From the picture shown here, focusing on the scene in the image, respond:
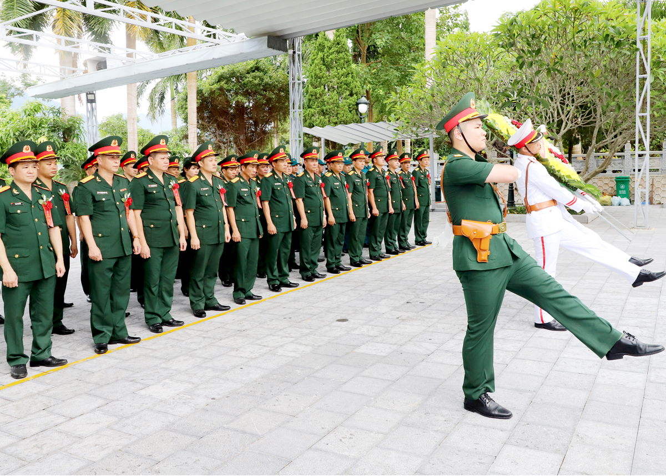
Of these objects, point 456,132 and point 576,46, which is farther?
point 576,46

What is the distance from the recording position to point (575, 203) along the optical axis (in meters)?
5.13

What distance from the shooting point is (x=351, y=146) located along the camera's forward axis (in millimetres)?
29141

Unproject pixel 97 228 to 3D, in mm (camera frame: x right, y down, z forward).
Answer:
(-2073, -88, 5086)

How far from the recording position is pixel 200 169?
21.4 ft

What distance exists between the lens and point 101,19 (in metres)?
24.6

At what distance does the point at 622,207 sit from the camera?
18.4 m

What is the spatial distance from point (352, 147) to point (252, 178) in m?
22.1

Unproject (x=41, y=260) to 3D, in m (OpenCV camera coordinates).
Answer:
(-2.29, 0.17, 4.53)

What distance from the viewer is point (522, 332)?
521 centimetres

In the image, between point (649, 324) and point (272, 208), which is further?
point (272, 208)

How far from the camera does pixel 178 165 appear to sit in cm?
745

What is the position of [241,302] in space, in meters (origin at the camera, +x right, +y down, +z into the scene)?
(-1.08, 0.76, 6.79)

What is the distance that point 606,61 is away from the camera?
44.1 feet

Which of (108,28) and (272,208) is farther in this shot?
(108,28)

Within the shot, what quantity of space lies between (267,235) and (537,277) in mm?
4702

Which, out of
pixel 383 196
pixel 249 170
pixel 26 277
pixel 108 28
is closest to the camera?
pixel 26 277

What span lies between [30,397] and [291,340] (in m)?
2.11

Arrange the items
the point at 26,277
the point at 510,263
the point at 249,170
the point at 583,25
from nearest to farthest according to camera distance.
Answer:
the point at 510,263 → the point at 26,277 → the point at 249,170 → the point at 583,25

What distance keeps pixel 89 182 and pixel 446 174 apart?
3.27 metres

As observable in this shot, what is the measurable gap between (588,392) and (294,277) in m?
5.30

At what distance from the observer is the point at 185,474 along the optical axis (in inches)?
114

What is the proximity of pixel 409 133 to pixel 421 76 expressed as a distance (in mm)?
2871
